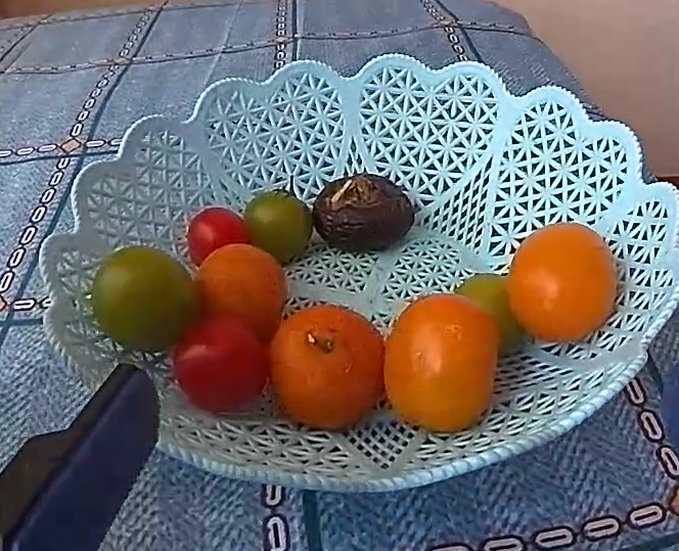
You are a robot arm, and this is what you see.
### Which is nearest the camera out of the spot at pixel (642,119) and the spot at pixel (570,538)?
The spot at pixel (570,538).

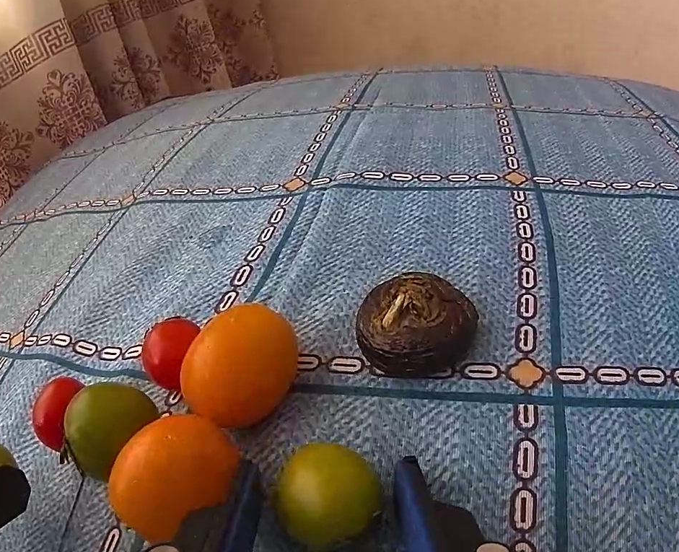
### Which is nearest the camera out of the spot at pixel (623,335) and the spot at pixel (127,9)?
The spot at pixel (623,335).

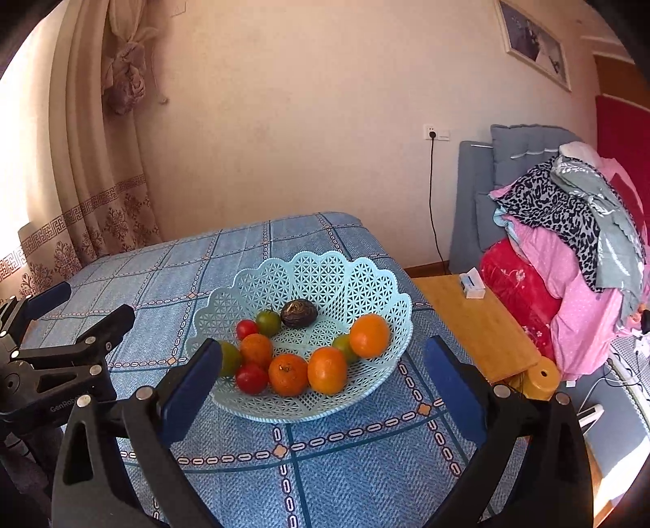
### Which is nearest the camera out of the spot at pixel (372,269) and the spot at pixel (460,269)?
The spot at pixel (372,269).

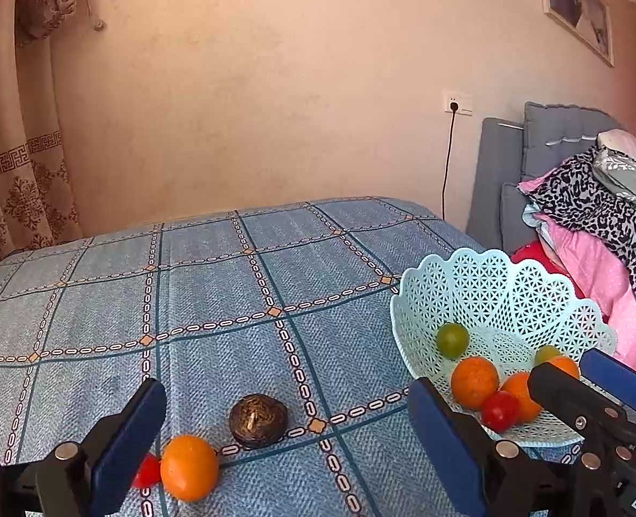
### Which is nearest the camera out of the spot at pixel (481,114) and the spot at pixel (217,54)?
The spot at pixel (217,54).

